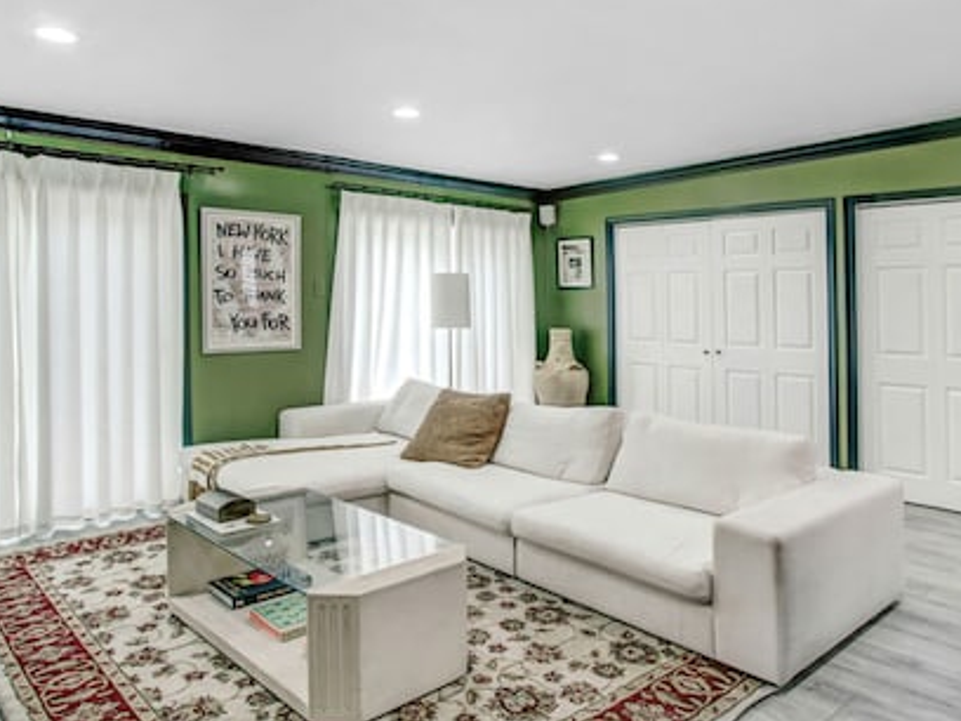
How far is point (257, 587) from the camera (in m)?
3.008
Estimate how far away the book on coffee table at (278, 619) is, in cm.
281.7
